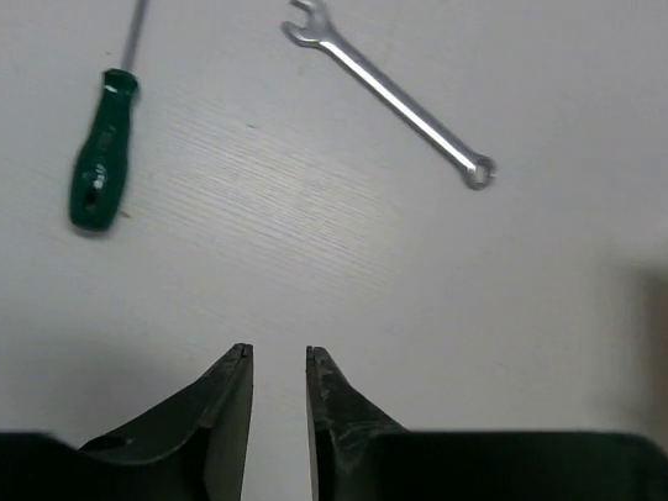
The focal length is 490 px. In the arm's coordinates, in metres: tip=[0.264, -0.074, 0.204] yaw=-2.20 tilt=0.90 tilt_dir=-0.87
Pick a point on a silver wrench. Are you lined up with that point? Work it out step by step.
Silver wrench: at (385, 93)
Where the gripper would land if lowered straight down: (210, 321)
Error right in the image ≈ 0.120 m
Error up in the image ≈ 0.160 m
Image right, in the arm's axes = (cos(yaw), sin(yaw)) = (cos(-2.20), sin(-2.20)) = (-0.589, -0.808)
Image up, in the arm's axes = (-sin(yaw), cos(yaw)) = (0.808, -0.589)
Move = error right × image right + error up × image up = 0.120 × (-0.589, -0.808) + 0.160 × (0.808, -0.589) = (0.059, -0.191) m
Goal = tip + move = (0.264, -0.074) + (0.059, -0.191) = (0.323, -0.265) m
Length of the move = √(0.059² + (-0.191)²) = 0.200 m
Lined up (within 0.02 m)? 0.200 ≥ 0.02, so no
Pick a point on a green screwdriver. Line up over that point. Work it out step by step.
Green screwdriver: at (96, 153)
Where the gripper would land if lowered straight down: (210, 321)
Error right in the image ≈ -0.069 m
Error up in the image ≈ 0.101 m
Image right, in the arm's axes = (cos(yaw), sin(yaw)) = (cos(-2.20), sin(-2.20)) = (-0.589, -0.808)
Image up, in the arm's axes = (-sin(yaw), cos(yaw)) = (0.808, -0.589)
Move = error right × image right + error up × image up = -0.069 × (-0.589, -0.808) + 0.101 × (0.808, -0.589) = (0.122, -0.004) m
Goal = tip + move = (0.264, -0.074) + (0.122, -0.004) = (0.386, -0.078) m
Length of the move = √(0.122² + (-0.004)²) = 0.122 m
Lined up already (within 0.02 m)? 0.122 ≥ 0.02, so no
